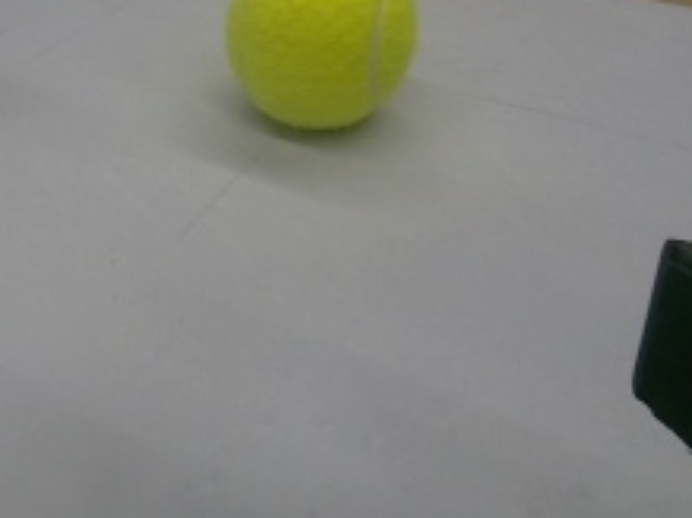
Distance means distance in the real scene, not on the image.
<question>What is the direct line distance between pixel (x=535, y=251) and pixel (x=684, y=55)?</question>
<answer>7.1 inches</answer>
<question>camera distance: pixel (x=684, y=55) less than pixel (x=535, y=251)?</question>
<answer>no</answer>
<question>Checking: how far is pixel (x=244, y=61) from my camera right now?</question>
<answer>8.9 inches</answer>
<question>Please report the distance between the lens and pixel (x=570, y=510).</question>
<answer>6.2 inches</answer>
<question>Which is the more distant of pixel (x=301, y=270) and pixel (x=320, y=399)?</question>
<answer>pixel (x=301, y=270)</answer>
<question>Along the viewing direction, how far away is pixel (x=447, y=399)?</question>
<answer>6.9 inches</answer>
